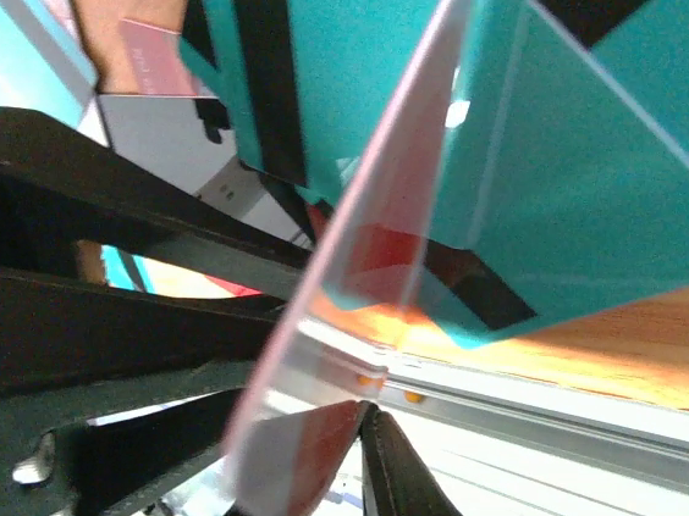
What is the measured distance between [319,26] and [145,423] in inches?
3.30

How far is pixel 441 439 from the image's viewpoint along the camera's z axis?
14.3 cm

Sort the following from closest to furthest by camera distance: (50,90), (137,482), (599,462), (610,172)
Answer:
1. (610,172)
2. (137,482)
3. (599,462)
4. (50,90)

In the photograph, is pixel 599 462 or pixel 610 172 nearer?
pixel 610 172

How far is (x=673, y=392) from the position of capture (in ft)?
0.268

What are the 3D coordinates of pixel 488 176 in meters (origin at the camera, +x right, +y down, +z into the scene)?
(0.022, -0.012, 0.073)

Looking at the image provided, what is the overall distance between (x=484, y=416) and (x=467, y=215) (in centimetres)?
7.6

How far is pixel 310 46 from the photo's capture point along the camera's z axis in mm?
78

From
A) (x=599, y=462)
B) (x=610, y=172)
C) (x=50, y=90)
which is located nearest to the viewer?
(x=610, y=172)

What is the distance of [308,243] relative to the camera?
0.112 m

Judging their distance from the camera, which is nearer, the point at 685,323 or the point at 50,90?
the point at 685,323

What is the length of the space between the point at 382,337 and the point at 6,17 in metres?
0.135

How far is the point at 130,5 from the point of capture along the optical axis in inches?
3.99

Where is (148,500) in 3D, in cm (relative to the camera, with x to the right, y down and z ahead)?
(-3.9, 4.9, 9.4)

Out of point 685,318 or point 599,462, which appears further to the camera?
point 599,462

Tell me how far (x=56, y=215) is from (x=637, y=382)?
4.27 inches

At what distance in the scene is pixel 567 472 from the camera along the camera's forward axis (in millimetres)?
118

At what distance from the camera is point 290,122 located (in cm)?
9.1

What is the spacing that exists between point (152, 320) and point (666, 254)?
2.92 inches

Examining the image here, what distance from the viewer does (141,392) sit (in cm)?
6.9

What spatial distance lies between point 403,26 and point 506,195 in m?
0.029

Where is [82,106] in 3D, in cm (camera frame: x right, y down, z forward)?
(-7.5, -4.3, 13.6)

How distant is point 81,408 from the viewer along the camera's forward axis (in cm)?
6.4
